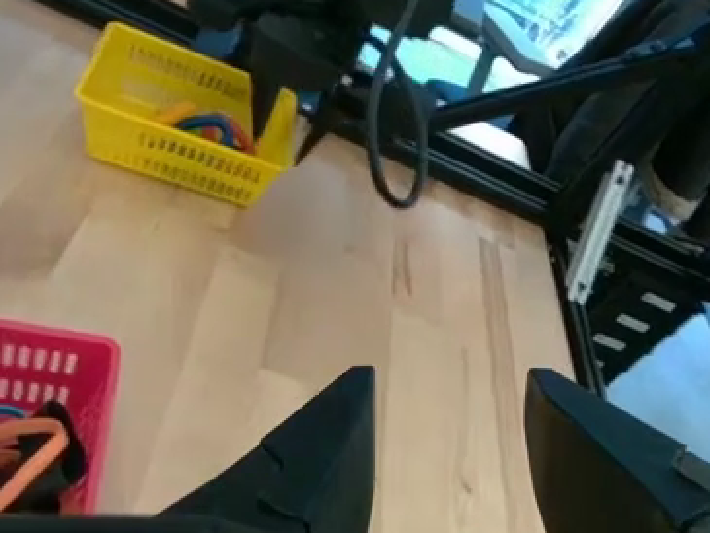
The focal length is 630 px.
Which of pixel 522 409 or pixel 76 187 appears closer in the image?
pixel 76 187

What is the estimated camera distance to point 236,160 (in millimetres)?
472

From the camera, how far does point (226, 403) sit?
1.283 ft

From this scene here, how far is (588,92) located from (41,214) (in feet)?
1.592

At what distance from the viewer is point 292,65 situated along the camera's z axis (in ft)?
1.309

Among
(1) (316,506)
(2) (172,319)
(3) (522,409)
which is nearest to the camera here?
(1) (316,506)

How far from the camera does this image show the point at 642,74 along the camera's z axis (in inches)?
22.97

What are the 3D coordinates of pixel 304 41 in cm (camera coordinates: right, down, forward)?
(-3.1, -13.9, 39.5)

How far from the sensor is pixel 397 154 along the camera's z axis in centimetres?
66.5

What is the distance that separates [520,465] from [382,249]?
0.215 metres

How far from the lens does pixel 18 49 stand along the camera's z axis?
52.8 centimetres

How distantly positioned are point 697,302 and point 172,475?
673 millimetres

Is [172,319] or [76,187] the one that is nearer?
[172,319]

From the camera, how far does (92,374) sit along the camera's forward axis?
12.83 inches

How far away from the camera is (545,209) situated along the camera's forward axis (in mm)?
714

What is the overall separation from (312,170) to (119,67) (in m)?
0.181

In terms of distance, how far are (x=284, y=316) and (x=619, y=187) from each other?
1.311 ft

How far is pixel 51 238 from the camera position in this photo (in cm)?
41.8

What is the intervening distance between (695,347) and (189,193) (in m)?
2.505

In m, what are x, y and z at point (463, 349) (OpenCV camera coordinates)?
(0.091, 0.069, 0.518)

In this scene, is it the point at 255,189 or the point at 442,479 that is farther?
the point at 255,189

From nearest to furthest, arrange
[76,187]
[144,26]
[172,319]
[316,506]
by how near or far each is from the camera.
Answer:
1. [316,506]
2. [172,319]
3. [76,187]
4. [144,26]

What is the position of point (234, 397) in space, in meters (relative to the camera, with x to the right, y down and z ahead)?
(-0.075, 0.083, 0.397)
